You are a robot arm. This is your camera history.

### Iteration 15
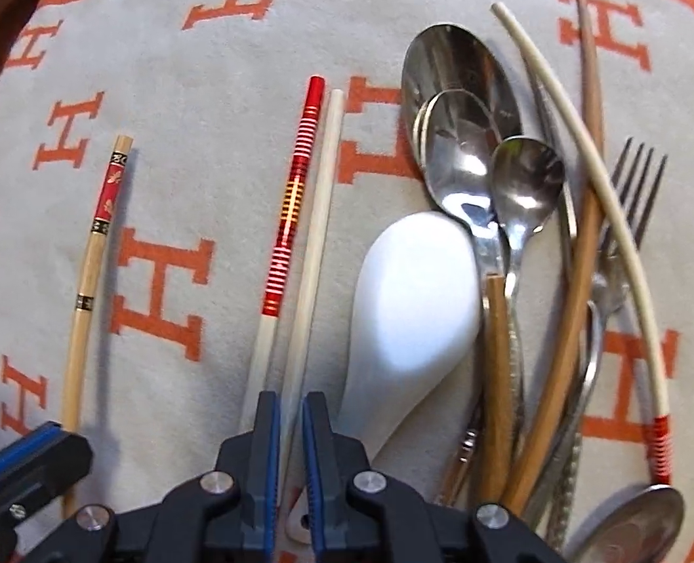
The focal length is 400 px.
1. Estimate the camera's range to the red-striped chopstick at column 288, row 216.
5.0in
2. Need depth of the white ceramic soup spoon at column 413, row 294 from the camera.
4.2in
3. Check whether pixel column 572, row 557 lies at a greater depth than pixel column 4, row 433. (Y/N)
N

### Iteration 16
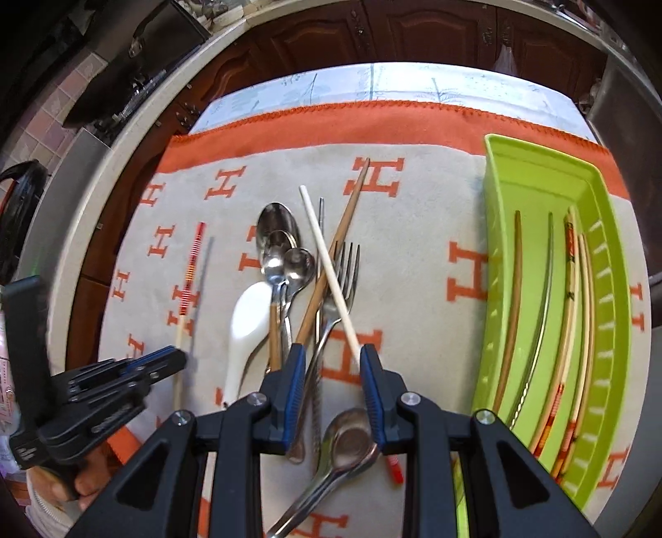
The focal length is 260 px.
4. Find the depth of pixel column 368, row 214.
7.3in

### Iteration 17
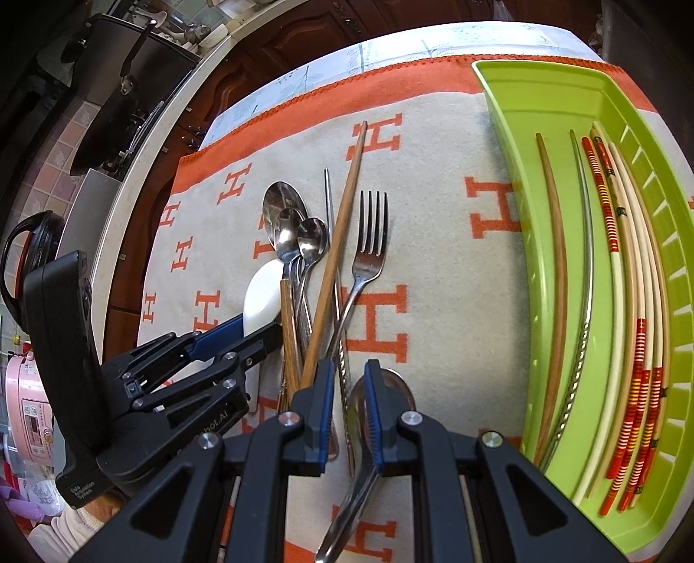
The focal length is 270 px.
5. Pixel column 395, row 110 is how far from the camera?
6.9in
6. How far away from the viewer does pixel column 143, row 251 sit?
14.5in

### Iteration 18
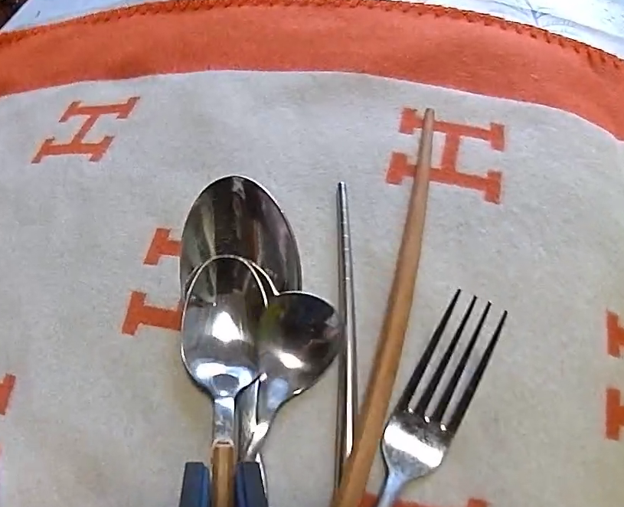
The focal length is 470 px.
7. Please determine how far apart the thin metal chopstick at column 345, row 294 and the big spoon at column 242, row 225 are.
1.5in

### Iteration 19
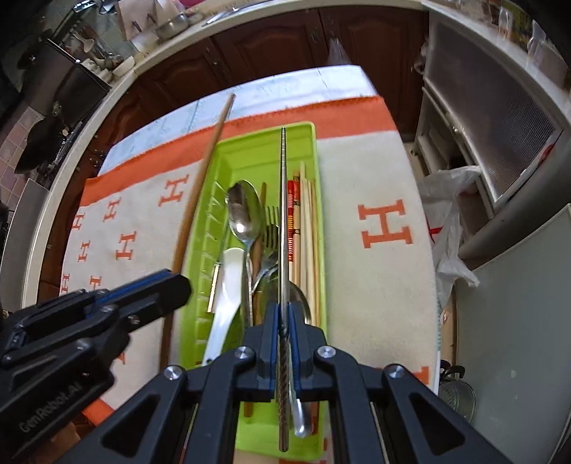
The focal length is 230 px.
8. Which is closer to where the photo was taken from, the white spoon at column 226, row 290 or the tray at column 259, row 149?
the white spoon
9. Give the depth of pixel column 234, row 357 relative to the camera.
2.8in
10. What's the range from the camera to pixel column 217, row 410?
1.8in
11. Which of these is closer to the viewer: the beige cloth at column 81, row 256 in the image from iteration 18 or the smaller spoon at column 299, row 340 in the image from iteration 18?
the smaller spoon
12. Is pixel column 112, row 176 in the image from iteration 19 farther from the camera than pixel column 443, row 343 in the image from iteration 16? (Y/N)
Y
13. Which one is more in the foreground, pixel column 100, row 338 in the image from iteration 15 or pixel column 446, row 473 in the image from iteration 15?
pixel column 446, row 473 in the image from iteration 15
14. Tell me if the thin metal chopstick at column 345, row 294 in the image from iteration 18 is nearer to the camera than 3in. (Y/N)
N
